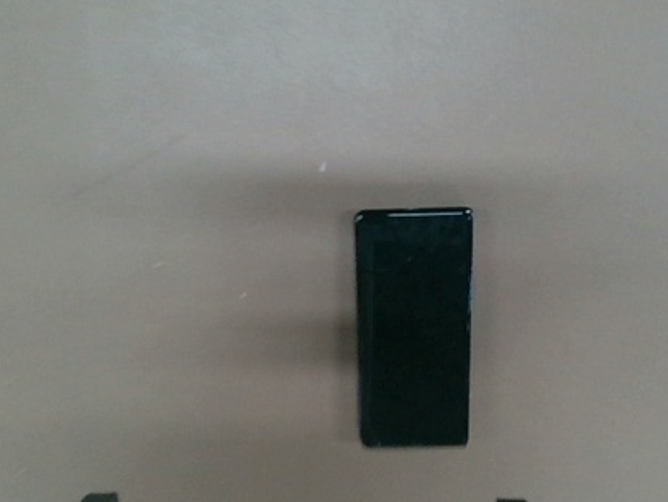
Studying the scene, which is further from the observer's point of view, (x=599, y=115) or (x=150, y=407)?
(x=150, y=407)

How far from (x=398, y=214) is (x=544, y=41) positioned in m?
0.129

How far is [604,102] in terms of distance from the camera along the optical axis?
1.220ft

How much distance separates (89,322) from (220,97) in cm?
16.2

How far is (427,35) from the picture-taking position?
36.4 cm

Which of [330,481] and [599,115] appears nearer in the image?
[599,115]

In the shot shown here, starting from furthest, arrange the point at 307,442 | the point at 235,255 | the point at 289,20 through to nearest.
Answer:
the point at 307,442 > the point at 235,255 > the point at 289,20

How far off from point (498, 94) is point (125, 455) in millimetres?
330

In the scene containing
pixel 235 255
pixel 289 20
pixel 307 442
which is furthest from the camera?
pixel 307 442

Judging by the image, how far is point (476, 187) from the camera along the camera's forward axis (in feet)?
1.256

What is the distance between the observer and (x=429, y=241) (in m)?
0.380

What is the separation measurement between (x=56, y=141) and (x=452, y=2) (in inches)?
9.45

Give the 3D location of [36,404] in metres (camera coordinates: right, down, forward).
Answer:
(-0.192, 0.100, 0.411)

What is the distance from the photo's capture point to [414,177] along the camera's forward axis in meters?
0.382

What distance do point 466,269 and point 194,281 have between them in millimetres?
167

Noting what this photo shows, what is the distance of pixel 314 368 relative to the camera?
40.8 centimetres

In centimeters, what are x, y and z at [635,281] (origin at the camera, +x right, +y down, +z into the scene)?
(19.2, 1.9, 39.5)

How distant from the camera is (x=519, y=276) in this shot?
1.297ft

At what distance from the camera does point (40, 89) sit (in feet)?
1.213

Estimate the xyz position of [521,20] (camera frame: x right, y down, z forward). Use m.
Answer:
(0.106, -0.131, 0.362)

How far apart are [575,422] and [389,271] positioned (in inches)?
6.62

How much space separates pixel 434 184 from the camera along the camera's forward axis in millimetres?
383
